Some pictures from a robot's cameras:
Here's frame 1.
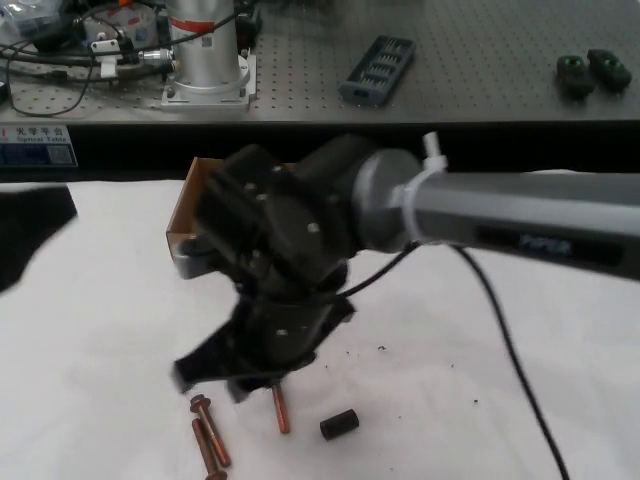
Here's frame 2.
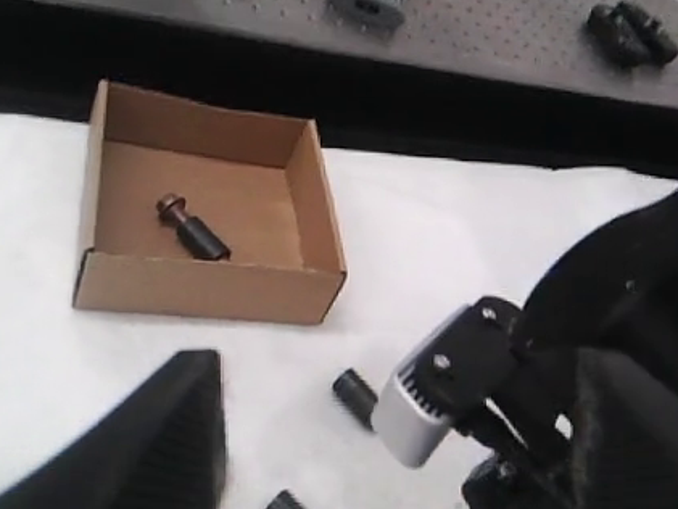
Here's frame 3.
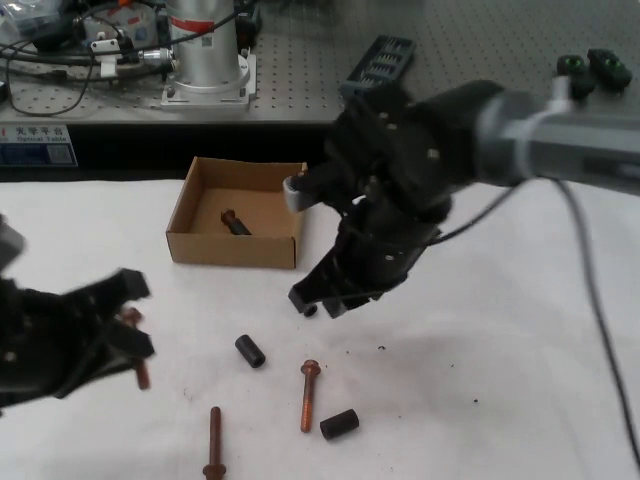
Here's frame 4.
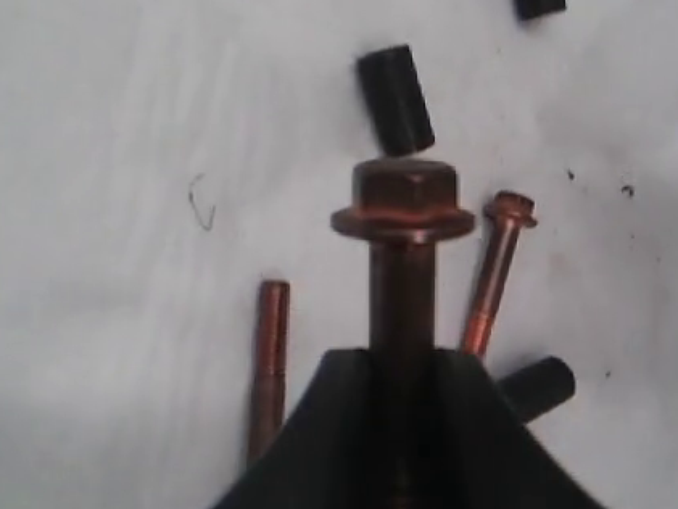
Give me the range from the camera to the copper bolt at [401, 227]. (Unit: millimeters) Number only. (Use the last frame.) 101
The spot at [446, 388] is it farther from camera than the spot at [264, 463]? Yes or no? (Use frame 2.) No
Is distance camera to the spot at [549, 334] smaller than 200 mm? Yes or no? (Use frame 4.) No
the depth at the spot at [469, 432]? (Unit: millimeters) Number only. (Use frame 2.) 255
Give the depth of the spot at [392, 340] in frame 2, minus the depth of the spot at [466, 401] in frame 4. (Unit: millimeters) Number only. 438
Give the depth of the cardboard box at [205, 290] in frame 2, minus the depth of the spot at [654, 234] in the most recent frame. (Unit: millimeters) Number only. 97
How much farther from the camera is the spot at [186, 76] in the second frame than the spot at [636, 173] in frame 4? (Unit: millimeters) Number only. 269
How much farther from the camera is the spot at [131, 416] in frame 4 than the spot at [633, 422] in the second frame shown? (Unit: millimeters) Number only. 135
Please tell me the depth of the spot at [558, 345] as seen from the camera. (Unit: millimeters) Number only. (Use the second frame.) 245
